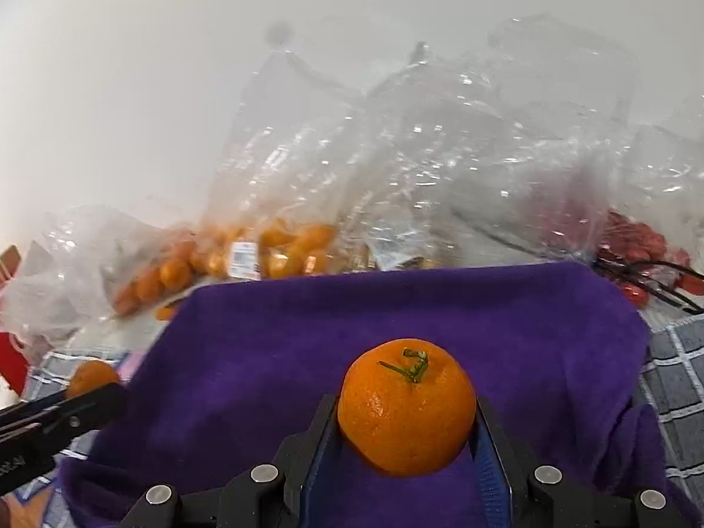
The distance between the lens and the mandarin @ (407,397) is 9.6 centimeters.
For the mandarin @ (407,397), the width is 4.1 centimeters.
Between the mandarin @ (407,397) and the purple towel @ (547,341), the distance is 16.3 centimeters.
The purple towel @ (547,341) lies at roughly 22.9 centimeters from the camera.
